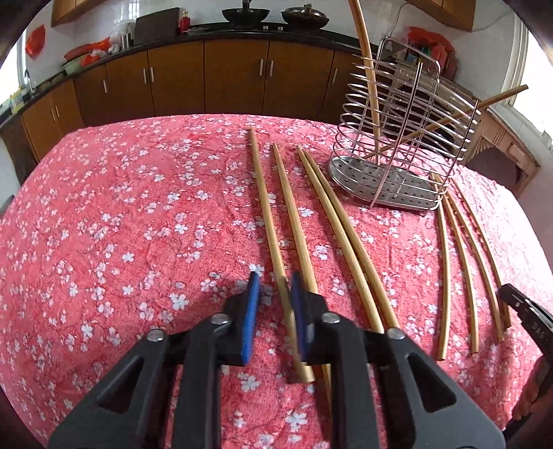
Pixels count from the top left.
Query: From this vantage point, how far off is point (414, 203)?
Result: Approximately 19.2 centimetres.
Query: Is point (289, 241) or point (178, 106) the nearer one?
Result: Point (289, 241) is in front.
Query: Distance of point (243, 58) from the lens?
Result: Approximately 93.3 centimetres.
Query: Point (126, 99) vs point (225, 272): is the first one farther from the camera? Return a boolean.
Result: True
